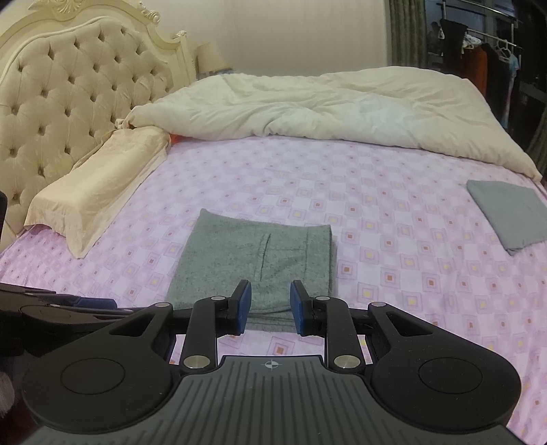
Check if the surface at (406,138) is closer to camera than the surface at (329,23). Yes
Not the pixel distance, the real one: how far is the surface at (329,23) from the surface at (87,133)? 1.818 metres
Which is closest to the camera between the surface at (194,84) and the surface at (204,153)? The surface at (204,153)
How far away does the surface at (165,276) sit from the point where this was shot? 0.483 metres
